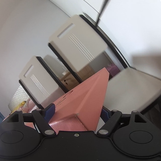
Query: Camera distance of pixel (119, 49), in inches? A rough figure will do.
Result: 20 in
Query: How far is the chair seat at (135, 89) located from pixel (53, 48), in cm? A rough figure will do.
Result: 56 cm
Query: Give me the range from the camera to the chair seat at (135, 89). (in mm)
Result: 332 mm
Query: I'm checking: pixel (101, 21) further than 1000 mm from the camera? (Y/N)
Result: N
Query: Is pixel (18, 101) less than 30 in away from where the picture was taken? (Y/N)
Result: N
